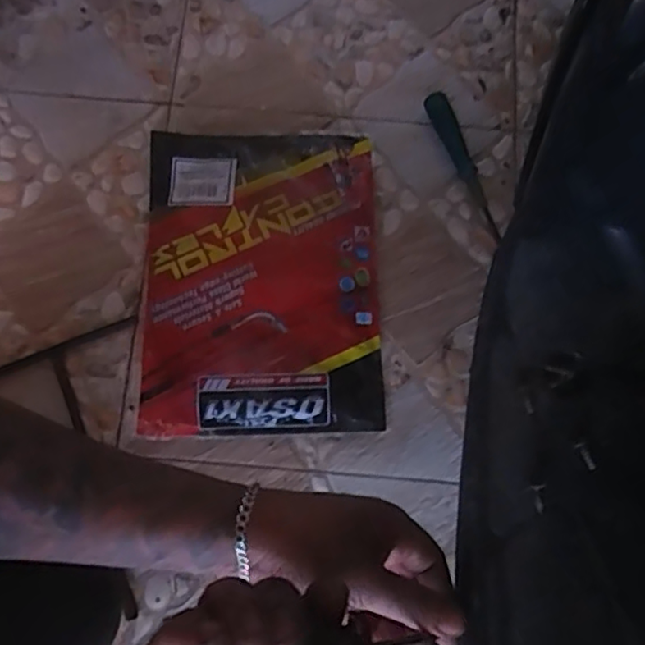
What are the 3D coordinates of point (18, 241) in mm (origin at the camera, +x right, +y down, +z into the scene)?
(-323, -86, 657)

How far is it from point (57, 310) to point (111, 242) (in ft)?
0.297

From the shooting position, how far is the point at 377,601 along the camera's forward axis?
0.312m

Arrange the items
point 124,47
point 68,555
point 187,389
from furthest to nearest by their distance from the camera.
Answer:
point 124,47 > point 187,389 > point 68,555

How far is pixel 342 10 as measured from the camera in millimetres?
730

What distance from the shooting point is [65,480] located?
0.288m

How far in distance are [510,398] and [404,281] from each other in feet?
0.953

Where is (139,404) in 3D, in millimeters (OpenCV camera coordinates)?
(-182, 81, 616)

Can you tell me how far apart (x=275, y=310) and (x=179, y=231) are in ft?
0.440

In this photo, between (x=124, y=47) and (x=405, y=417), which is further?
(x=124, y=47)

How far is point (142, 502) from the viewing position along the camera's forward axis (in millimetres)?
298

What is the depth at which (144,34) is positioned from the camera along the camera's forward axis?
2.328 ft

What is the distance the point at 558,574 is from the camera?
1.105 ft

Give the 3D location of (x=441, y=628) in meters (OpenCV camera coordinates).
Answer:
(0.061, 0.158, 0.318)

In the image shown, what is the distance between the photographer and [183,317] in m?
0.635

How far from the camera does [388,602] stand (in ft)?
1.034

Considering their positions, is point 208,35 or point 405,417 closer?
point 405,417

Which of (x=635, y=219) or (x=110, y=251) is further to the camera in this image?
(x=110, y=251)

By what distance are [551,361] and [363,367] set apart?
0.262 metres

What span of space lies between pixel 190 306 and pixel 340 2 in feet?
1.332

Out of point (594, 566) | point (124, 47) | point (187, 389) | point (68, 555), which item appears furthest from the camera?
point (124, 47)

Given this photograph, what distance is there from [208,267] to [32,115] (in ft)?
0.910

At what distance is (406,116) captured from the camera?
27.51 inches
